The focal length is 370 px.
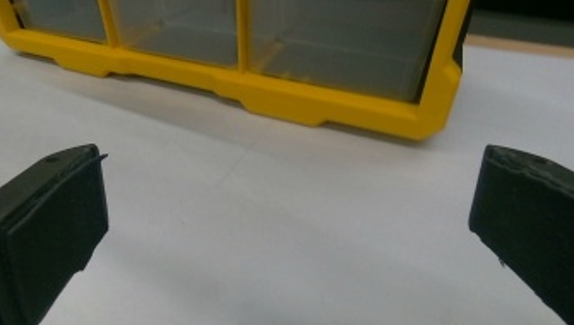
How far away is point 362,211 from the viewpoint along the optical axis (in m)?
0.20

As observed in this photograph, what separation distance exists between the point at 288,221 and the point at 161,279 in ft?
0.22

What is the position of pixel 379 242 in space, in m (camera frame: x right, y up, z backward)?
(0.044, -0.038, -0.185)

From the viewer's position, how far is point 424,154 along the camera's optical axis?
0.781 feet

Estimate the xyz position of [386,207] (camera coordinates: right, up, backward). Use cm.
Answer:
(5.2, -2.4, -20.2)

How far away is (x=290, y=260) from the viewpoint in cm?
17.4

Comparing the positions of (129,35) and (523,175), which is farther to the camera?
(129,35)

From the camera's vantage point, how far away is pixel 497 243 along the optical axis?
0.284 feet

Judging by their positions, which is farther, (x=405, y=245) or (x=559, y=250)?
(x=405, y=245)

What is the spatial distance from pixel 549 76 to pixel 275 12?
0.24m

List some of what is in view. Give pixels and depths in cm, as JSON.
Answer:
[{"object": "cabinet", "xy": [254, 26], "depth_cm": 23.7}]

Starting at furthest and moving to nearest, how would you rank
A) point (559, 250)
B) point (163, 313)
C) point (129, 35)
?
point (129, 35) > point (163, 313) > point (559, 250)

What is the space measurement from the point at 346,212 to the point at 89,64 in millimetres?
247

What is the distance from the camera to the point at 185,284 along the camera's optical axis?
161 mm

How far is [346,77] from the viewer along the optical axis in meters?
0.24

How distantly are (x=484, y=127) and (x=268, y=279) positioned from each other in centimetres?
18.7

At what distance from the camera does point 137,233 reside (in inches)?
7.11

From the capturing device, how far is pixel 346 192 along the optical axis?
0.689 ft
